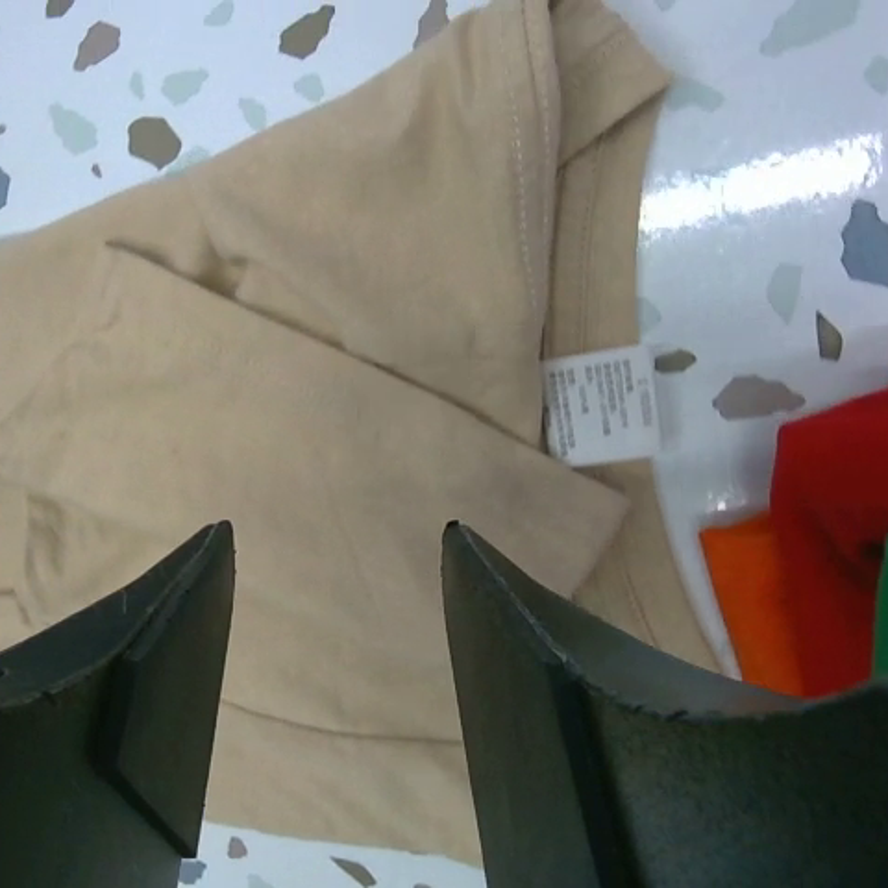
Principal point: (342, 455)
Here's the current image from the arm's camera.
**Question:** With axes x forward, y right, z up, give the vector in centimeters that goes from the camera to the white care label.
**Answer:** (20.6, 7.3, 1.8)

